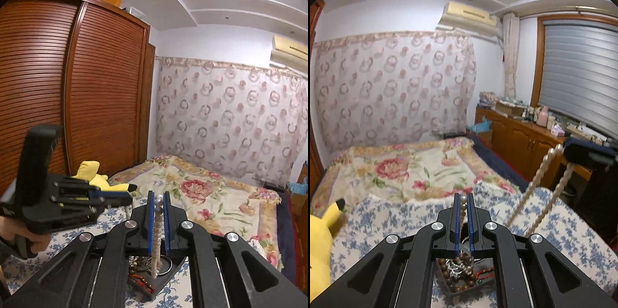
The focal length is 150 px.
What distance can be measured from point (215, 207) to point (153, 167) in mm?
665

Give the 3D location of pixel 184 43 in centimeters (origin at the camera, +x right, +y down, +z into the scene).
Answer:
(45.6, -172.6, 175.6)

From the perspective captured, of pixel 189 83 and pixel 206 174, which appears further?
pixel 189 83

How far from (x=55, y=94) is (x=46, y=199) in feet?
2.757

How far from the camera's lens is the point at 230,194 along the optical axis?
104.1 cm

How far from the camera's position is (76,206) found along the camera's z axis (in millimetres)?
141

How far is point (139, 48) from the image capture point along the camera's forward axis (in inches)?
42.42

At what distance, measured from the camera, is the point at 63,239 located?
308 mm

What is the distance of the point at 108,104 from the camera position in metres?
1.028

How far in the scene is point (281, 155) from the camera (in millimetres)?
1373

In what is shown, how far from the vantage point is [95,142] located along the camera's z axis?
3.334 feet

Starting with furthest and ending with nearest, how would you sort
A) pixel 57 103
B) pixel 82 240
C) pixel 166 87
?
pixel 166 87
pixel 57 103
pixel 82 240

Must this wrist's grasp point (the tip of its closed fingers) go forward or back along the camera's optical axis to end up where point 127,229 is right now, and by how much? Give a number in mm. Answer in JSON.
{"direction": "back", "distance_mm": 54}

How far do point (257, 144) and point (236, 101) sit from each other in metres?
0.630

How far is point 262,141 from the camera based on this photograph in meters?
1.526

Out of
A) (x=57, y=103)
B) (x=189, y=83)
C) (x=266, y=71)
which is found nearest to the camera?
(x=57, y=103)

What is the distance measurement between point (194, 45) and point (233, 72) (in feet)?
2.398

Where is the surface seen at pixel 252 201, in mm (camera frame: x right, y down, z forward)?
(783, 371, 924)

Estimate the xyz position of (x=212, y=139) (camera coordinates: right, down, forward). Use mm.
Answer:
(813, -203, 1933)

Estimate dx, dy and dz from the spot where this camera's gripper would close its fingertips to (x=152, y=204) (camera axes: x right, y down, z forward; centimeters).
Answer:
(-0.6, -0.5, -2.7)

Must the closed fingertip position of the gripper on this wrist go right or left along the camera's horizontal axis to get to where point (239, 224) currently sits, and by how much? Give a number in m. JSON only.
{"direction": "right", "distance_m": 0.523}

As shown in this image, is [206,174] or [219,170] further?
[219,170]

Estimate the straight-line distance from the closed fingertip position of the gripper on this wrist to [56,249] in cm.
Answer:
37.9

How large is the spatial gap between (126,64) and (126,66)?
0.065 feet

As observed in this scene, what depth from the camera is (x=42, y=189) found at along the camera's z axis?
0.387ft

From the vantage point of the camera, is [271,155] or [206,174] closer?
[206,174]

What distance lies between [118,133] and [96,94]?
0.396m
